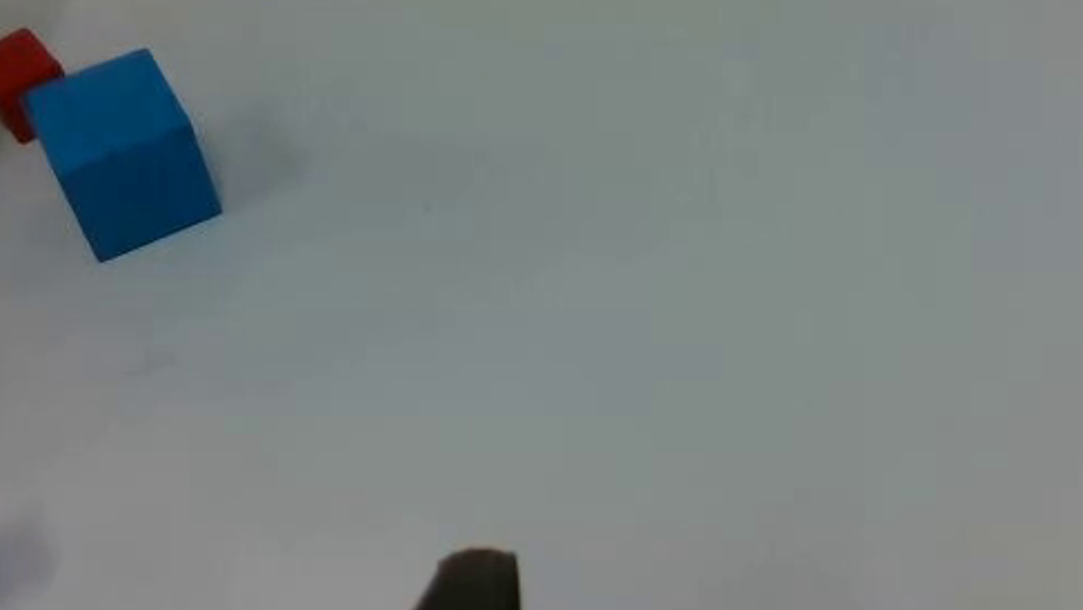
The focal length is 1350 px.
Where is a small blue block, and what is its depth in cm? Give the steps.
Location: (114, 128)
Opposite edges: (88, 70), (157, 236)
Apparent span = sqrt((157 - 88)^2 + (236 - 70)^2) = 180 px
Physical span: about 6.6 cm
Distance = focal length * physical span / apparent span = 1350 * 6.6 / 180 = 49.5 cm
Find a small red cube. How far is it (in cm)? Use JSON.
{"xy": [10, 65], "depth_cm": 54.3}
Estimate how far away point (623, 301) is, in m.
0.493
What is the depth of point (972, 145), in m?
0.540
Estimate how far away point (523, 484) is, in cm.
44.4
